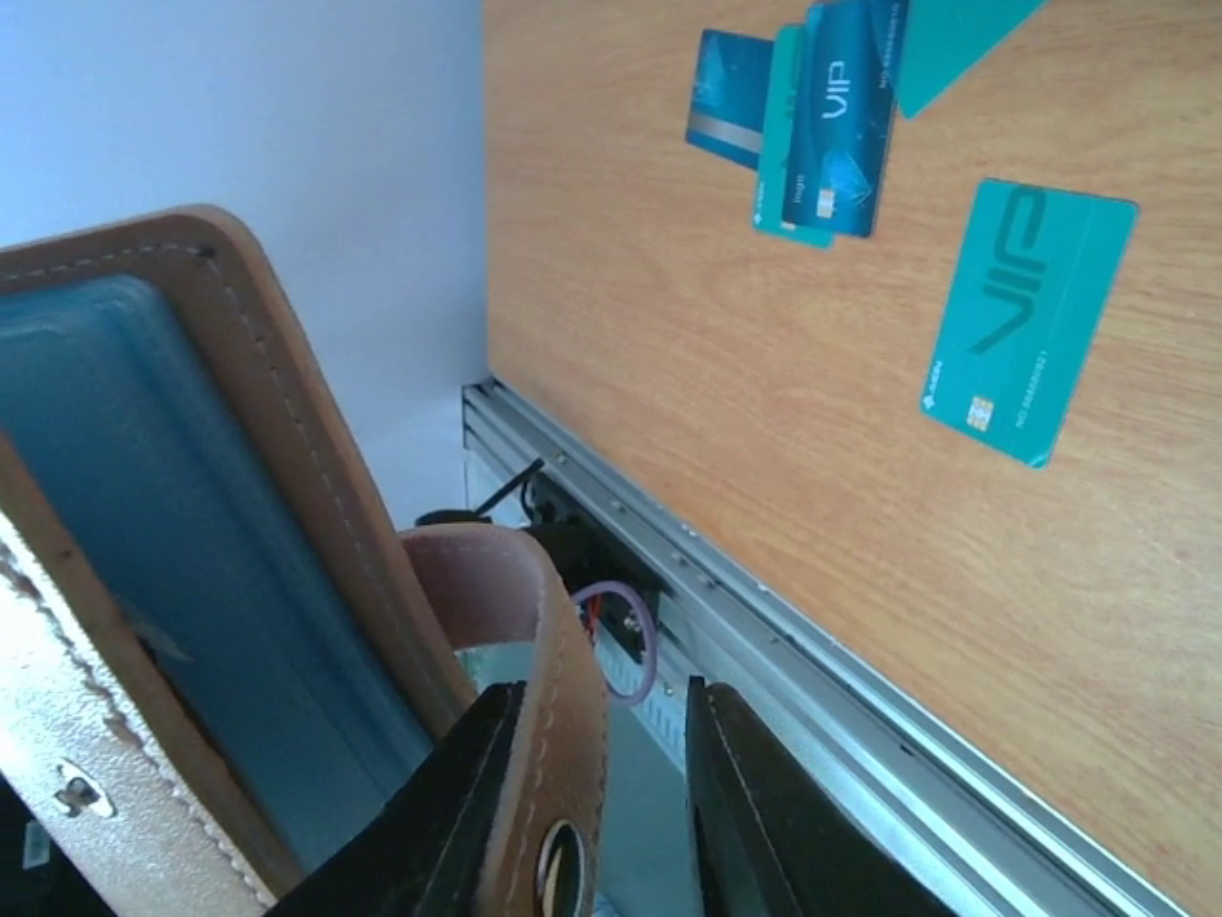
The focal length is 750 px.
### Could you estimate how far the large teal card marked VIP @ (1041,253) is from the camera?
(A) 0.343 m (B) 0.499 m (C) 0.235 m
C

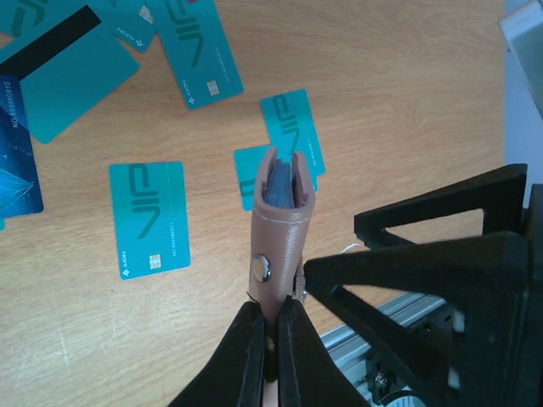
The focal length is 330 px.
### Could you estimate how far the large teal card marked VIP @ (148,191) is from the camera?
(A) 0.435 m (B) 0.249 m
B

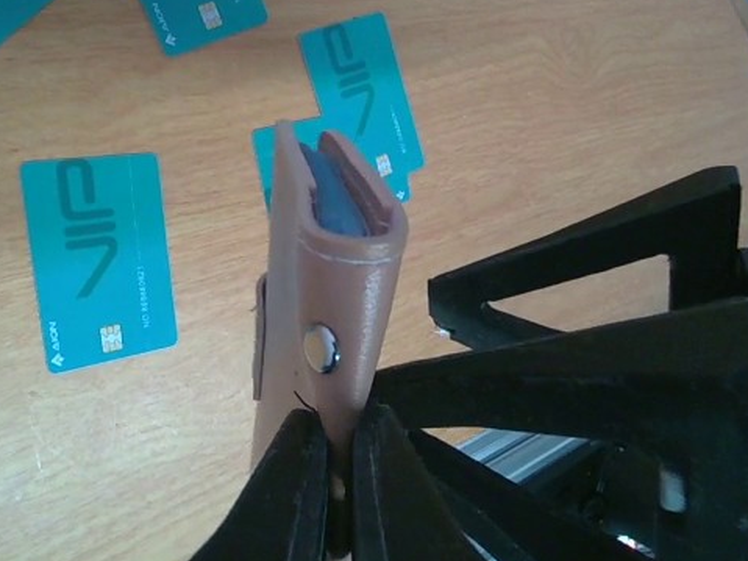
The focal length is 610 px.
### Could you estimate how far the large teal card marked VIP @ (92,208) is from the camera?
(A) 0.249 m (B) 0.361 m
A

